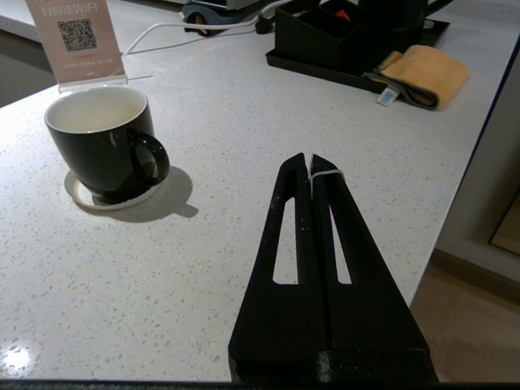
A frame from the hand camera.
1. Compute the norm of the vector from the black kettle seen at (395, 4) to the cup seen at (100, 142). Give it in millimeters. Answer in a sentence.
The black kettle seen at (395, 4) and the cup seen at (100, 142) are 583 mm apart.
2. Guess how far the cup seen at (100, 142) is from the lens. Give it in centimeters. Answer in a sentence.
The cup seen at (100, 142) is at a depth of 32.4 cm.
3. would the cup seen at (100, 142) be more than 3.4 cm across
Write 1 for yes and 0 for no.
1
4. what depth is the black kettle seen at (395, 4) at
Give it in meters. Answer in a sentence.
The black kettle seen at (395, 4) sits 0.668 m from the camera.
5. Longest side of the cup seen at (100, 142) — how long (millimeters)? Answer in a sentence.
The length of the cup seen at (100, 142) is about 123 mm.
